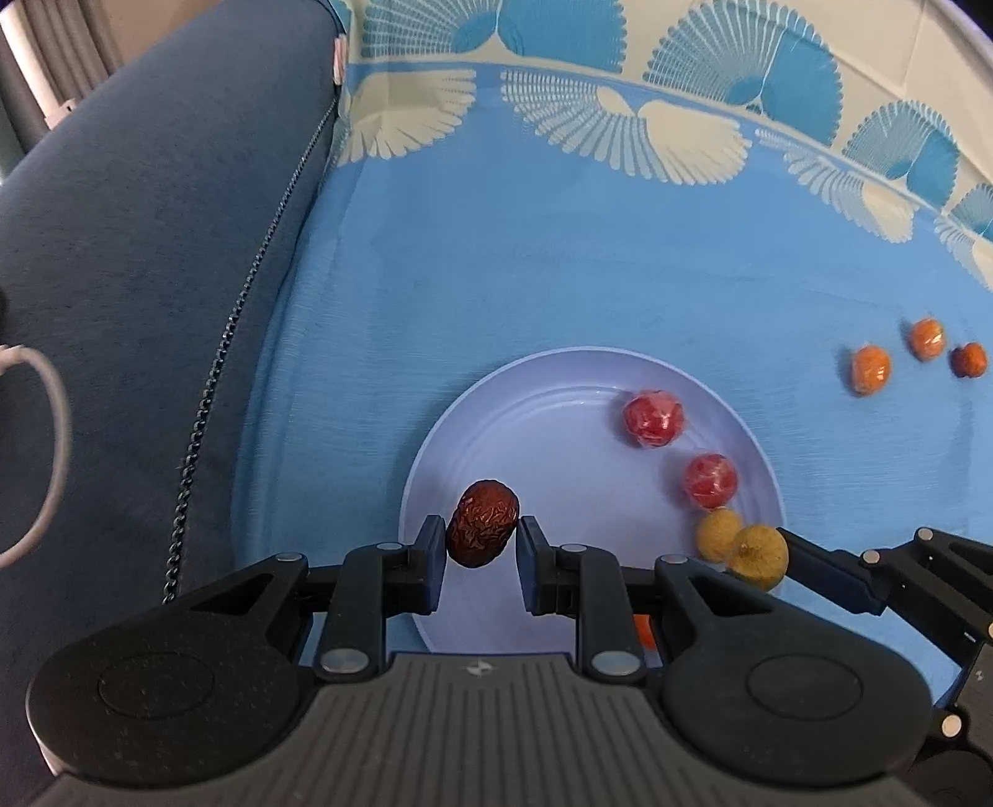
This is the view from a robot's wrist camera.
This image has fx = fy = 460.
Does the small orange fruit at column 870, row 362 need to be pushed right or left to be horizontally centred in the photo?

Left

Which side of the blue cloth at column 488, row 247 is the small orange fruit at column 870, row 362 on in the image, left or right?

Right

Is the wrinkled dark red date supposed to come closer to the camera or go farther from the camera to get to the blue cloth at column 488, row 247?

Farther

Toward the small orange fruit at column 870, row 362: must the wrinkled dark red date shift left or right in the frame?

Right

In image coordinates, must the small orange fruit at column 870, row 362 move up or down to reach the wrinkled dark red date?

Down

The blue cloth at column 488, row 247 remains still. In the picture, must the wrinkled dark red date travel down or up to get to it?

Up

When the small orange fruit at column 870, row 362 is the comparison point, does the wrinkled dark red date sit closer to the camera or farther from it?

Closer

